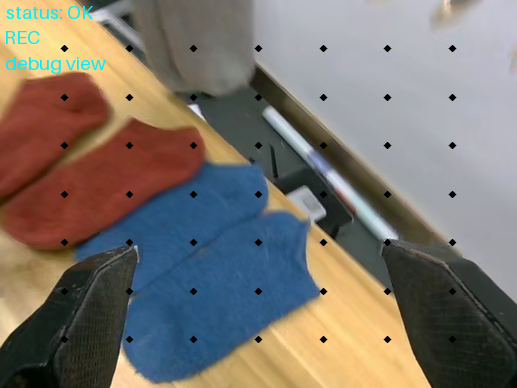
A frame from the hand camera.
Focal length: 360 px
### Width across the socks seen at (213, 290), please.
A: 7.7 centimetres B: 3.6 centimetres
A

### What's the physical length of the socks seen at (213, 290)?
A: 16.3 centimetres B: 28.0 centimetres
A

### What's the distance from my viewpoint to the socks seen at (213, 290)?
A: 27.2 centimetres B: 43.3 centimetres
A

